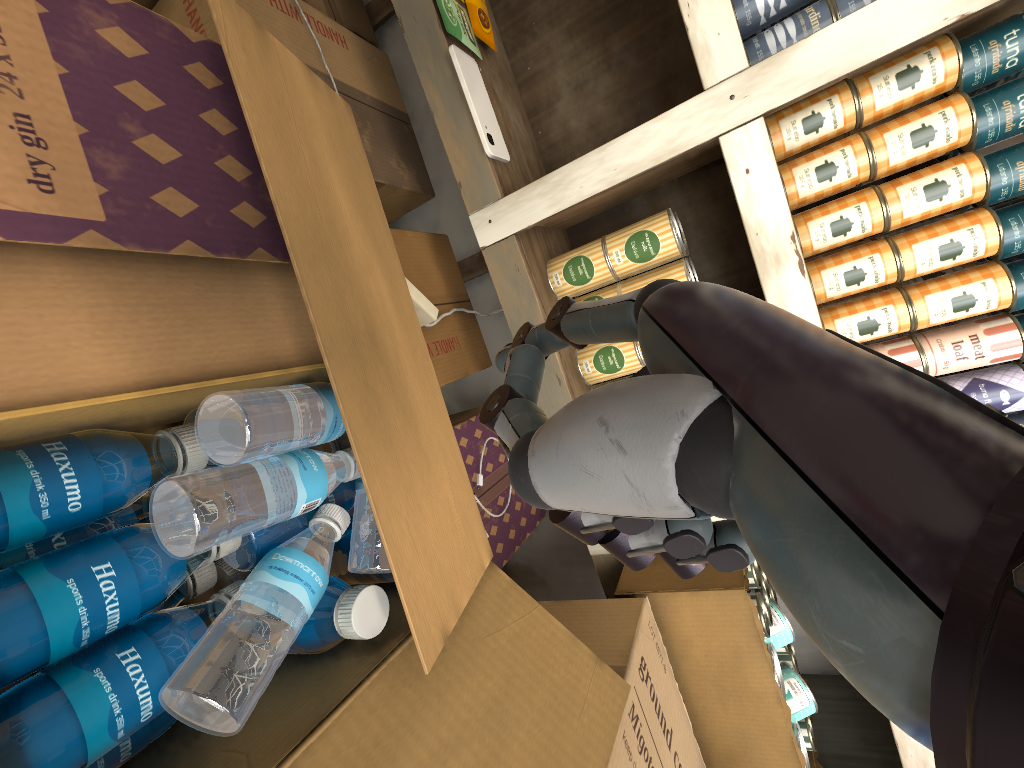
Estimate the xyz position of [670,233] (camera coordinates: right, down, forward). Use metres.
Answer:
(0.226, -0.214, 0.660)

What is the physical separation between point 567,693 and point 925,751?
0.603 metres

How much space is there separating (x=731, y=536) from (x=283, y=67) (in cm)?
46.3

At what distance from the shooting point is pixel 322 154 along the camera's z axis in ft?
1.305

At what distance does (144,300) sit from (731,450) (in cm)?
35.8

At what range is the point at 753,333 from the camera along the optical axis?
0.085 metres

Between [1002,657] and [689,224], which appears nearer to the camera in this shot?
[1002,657]

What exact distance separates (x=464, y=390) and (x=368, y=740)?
84.5 centimetres

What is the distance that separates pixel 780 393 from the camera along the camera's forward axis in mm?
71

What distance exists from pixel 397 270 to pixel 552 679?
16.42 inches

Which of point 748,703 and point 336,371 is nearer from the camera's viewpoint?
point 336,371

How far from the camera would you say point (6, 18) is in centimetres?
25.5

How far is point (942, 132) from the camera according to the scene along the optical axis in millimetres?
491

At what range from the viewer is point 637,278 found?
711mm

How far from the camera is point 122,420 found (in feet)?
1.096

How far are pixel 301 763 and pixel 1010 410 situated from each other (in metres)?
0.775

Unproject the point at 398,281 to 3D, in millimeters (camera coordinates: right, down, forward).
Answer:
(-116, -105, 473)

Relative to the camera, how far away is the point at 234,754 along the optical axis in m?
0.301

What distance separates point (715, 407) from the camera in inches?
3.19

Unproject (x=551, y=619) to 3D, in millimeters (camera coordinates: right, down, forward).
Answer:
(40, 240, 471)

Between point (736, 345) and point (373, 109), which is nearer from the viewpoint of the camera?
point (736, 345)

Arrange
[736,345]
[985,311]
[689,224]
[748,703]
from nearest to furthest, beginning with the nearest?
[736,345], [985,311], [748,703], [689,224]

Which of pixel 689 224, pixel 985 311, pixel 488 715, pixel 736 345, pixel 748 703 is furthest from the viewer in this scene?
pixel 689 224
